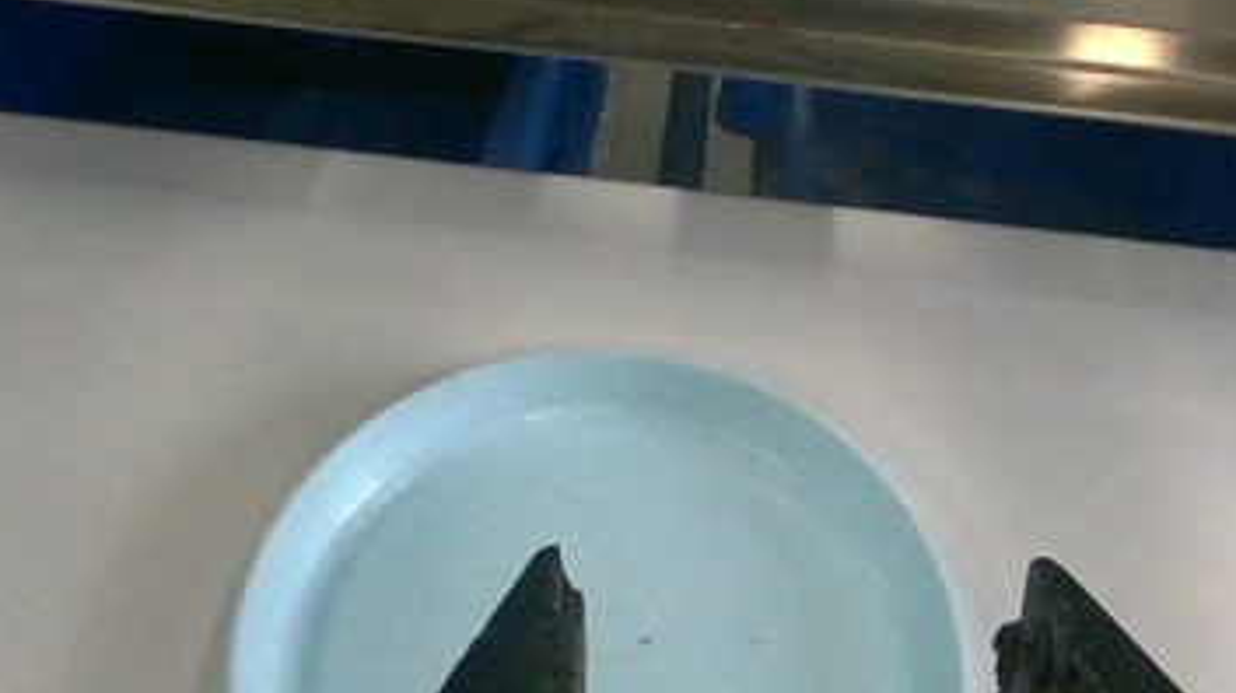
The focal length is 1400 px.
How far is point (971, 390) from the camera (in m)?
0.45
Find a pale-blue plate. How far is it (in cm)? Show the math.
Position in the image: (772, 628)
Edges: (236, 620), (942, 592)
Size in pixels = √((942 − 236)² + (620 − 592)²) = 707 px
Real size ≈ 18.2 cm
Distance = focal length × real size ÷ size in pixels = 1400 × 18.2 ÷ 707 = 36.0 cm
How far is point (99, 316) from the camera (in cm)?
43.7
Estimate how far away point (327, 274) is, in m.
0.46
